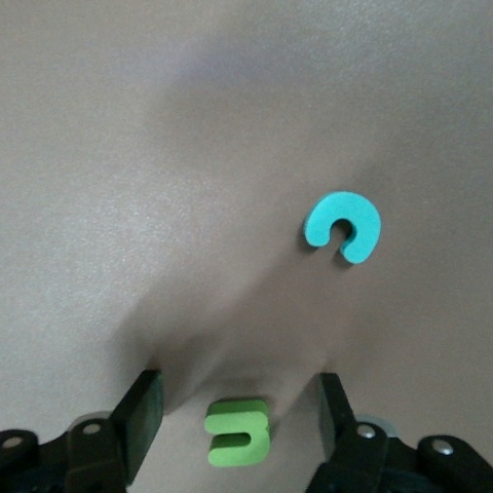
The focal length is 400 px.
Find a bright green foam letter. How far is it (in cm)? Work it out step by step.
Pixel: (238, 432)
Edges: (234, 398), (239, 466)
Size in the image = √((239 − 234)² + (466 − 398)²) = 68 px
True size ≈ 2.6 cm
Distance = focal length × true size ÷ size in the image = 400 × 2.6 ÷ 68 = 15.3 cm
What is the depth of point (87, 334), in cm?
14.6
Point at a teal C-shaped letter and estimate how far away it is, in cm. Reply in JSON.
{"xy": [366, 222], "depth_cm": 13.2}
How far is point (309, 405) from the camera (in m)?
0.154
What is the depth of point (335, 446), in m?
0.108
